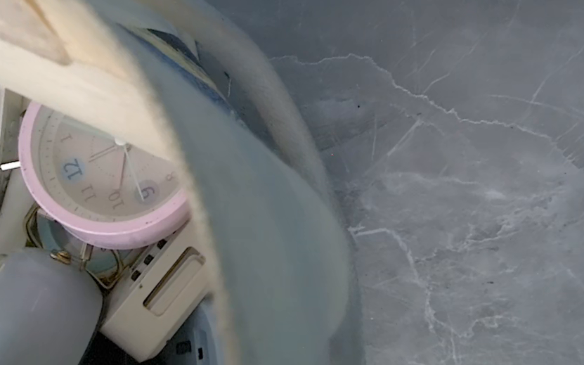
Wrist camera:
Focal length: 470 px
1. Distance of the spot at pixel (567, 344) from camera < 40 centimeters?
Yes.
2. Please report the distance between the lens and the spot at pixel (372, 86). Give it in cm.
31.0 centimeters.
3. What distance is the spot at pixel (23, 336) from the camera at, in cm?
22.3 centimeters.
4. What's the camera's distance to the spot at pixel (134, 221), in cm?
22.7 centimeters.
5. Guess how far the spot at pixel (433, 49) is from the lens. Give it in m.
0.301 meters.
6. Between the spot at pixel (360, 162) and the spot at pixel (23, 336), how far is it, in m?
0.204 meters.
